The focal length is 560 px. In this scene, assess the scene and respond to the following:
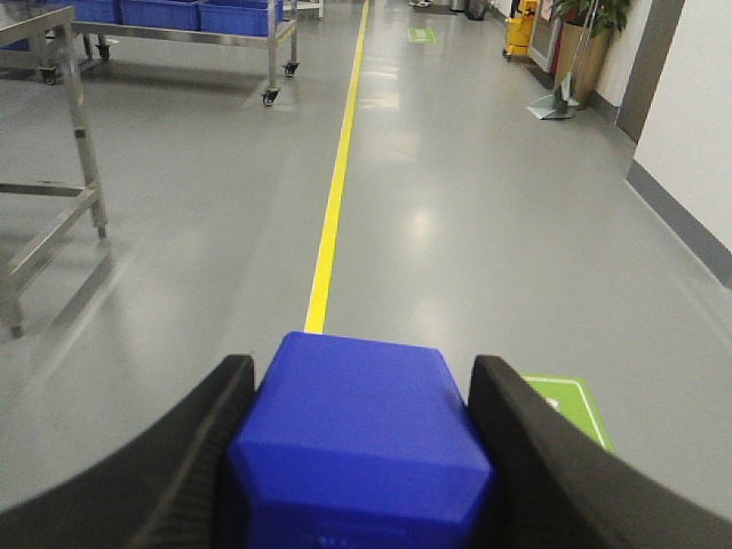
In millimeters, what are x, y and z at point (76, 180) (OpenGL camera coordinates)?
(-1245, 323, -2447)

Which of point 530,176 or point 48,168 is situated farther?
point 530,176

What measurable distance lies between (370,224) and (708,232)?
4.261 ft

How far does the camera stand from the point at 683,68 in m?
2.40

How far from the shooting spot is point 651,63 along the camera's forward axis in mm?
3220

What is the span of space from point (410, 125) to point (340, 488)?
339.3 centimetres

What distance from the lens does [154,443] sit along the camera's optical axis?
0.09 metres

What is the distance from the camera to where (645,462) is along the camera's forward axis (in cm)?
136.8

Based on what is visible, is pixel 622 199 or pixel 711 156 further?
pixel 622 199

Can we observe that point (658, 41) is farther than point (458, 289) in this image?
Yes

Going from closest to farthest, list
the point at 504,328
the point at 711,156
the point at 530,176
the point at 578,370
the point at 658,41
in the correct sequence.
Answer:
the point at 578,370, the point at 504,328, the point at 711,156, the point at 530,176, the point at 658,41

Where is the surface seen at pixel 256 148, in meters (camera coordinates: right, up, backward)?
(-0.560, 0.549, -2.898)

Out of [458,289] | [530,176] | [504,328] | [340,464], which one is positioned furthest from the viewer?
[530,176]

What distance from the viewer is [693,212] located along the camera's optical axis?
2293 mm

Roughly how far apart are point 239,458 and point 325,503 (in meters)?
0.02

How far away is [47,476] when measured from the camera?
1222 millimetres

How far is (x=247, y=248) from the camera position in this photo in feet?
6.79

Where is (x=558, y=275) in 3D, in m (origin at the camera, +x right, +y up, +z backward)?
(0.697, -0.071, -2.061)

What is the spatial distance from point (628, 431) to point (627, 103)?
8.580 ft

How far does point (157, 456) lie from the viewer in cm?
8.1

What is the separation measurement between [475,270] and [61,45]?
4.951 feet

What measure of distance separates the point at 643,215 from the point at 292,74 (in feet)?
8.63

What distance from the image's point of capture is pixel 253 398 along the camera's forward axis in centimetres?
11.5
